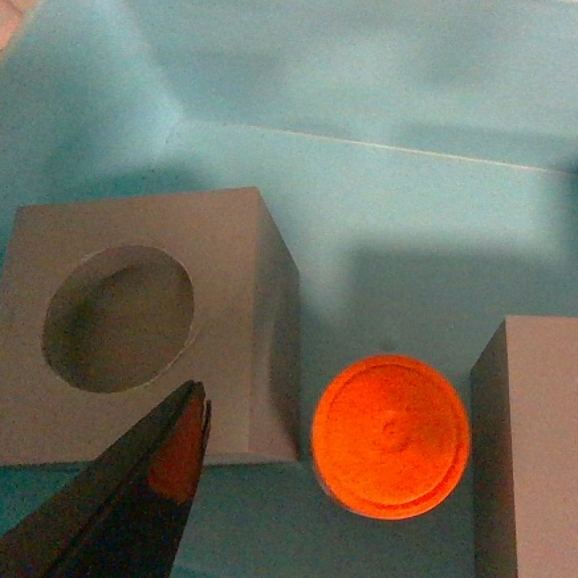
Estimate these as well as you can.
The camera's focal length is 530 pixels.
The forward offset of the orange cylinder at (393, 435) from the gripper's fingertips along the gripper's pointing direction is 36 mm.
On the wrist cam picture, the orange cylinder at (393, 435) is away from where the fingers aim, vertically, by 54 mm down.
